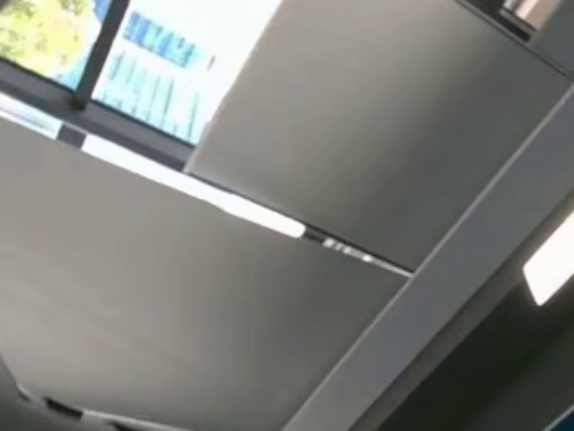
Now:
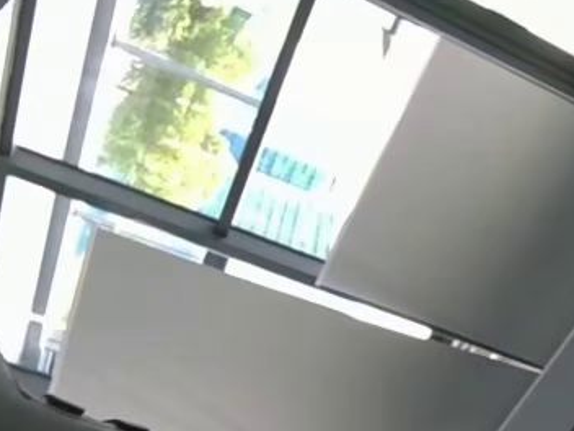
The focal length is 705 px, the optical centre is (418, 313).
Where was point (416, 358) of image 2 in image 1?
[288, 257]
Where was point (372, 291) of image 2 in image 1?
[245, 184]
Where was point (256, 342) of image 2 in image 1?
[117, 228]
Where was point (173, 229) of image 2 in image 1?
[23, 96]
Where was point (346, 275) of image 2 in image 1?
[218, 164]
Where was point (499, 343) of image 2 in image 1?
[372, 245]
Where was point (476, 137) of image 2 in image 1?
[362, 30]
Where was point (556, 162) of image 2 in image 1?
[442, 66]
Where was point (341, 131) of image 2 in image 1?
[218, 6]
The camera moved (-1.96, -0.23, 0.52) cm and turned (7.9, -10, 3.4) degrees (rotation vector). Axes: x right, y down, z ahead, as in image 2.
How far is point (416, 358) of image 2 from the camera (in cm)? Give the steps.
Same point in image 1: (288, 257)
Lens distortion: small
Without the rotation = (288, 257) rotated by (-7.9, 10, -3.4) degrees = (413, 359)
Parallax in x = 413 - 416 = -3 px, too small to triangulate
Depth by eye ≈ 392.8 cm
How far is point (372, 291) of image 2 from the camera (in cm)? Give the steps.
Same point in image 1: (245, 184)
Lens distortion: small
Without the rotation = (245, 184) rotated by (-7.9, 10, -3.4) degrees = (369, 291)
Parallax in x = 369 - 372 = -3 px, too small to triangulate
Depth by eye ≈ 371.8 cm
